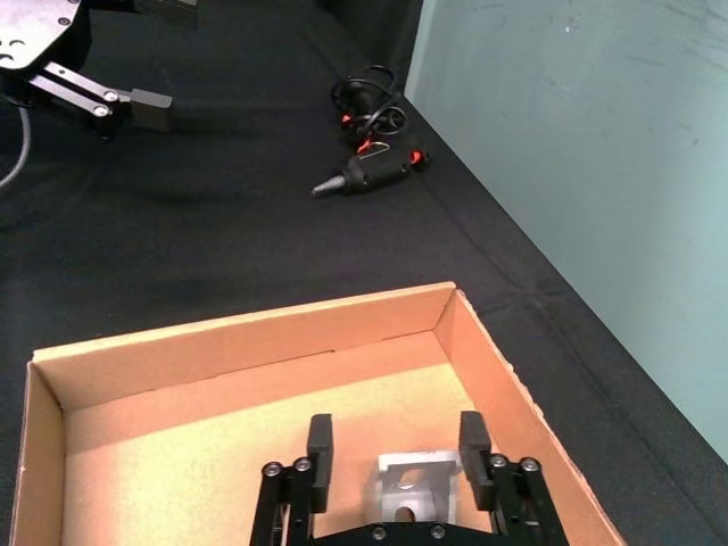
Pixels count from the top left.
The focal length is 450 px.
Can you tell if point (678, 182) is more than 21 cm away from the camera? Return a boolean. true
How far back is point (548, 243) relative to point (646, 221), as seen by the camera? 15.2 cm
What's the depth of point (596, 31) in this frame? 58.4 cm
Estimate how far from the lens point (205, 46) is. 49.0 cm
